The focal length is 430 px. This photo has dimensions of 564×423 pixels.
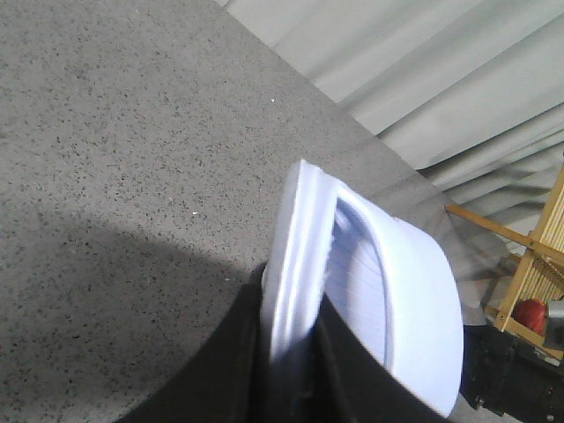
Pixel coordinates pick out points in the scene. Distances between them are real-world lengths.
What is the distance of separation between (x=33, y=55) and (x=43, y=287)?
0.163 m

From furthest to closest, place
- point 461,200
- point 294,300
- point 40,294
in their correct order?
point 461,200
point 40,294
point 294,300

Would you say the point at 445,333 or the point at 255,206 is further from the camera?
the point at 255,206

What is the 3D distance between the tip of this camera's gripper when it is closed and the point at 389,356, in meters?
0.044

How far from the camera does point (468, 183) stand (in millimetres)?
1020

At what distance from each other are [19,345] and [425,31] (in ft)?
1.989

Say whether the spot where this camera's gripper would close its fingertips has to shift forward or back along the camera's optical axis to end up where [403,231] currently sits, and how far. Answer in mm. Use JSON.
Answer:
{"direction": "forward", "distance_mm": 47}

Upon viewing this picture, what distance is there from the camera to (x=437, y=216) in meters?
0.907

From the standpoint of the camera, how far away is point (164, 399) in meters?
0.065

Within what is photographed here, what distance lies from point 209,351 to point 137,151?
0.287m

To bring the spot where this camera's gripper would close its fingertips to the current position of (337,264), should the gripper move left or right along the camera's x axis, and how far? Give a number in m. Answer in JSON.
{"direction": "right", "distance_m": 0.024}

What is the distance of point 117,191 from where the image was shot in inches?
12.27

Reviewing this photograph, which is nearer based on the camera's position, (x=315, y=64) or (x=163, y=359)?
(x=163, y=359)

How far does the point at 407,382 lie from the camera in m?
0.141

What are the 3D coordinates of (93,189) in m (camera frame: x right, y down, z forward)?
(-0.128, -0.003, 0.297)

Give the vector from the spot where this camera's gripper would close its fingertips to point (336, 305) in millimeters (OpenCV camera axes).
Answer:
(23, 14, 67)

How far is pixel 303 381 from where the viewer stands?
93mm

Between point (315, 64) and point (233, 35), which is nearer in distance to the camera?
point (233, 35)

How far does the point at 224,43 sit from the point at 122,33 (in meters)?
0.155

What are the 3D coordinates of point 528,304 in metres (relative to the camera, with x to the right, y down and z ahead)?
(0.477, 0.215, 0.851)

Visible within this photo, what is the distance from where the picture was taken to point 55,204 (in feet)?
0.891

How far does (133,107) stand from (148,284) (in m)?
0.147

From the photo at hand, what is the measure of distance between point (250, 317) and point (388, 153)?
77.1 cm

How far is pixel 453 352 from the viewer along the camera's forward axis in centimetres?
16.6

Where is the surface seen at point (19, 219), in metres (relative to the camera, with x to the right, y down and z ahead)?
(-0.151, 0.015, 0.252)

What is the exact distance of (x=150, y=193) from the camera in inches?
13.15

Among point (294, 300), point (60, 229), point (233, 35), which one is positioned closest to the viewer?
point (294, 300)
